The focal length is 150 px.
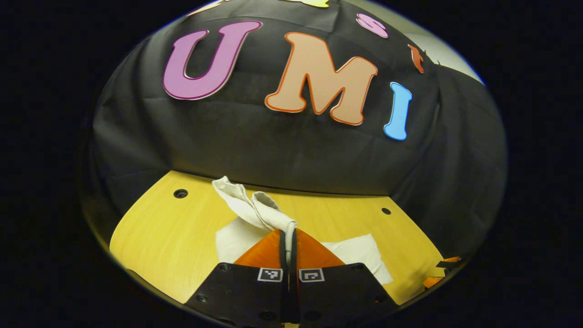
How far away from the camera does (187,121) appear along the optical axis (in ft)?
1.099

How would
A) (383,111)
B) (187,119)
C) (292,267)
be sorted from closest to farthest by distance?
(292,267) < (187,119) < (383,111)

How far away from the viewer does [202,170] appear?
1.463 ft

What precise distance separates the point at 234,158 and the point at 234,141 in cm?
6.7

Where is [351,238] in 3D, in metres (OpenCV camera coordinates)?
(0.182, 0.242, 0.363)

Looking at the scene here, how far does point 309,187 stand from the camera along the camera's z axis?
54.3 cm

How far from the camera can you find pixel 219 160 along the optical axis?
42.9 centimetres

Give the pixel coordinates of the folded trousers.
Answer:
[360,253]

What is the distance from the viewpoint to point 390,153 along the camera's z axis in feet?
1.673

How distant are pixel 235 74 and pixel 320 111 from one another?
264 millimetres

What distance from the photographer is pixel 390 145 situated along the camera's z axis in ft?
1.605

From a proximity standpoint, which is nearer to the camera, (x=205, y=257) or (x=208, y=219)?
(x=205, y=257)

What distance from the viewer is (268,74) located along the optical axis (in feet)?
0.992

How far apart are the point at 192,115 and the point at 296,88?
30.7 centimetres

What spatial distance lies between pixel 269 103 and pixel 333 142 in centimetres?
24.0

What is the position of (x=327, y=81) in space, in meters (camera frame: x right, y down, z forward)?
(0.102, -0.272, 0.336)

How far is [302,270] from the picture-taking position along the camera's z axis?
2.70 inches

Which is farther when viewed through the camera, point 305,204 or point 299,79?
point 305,204
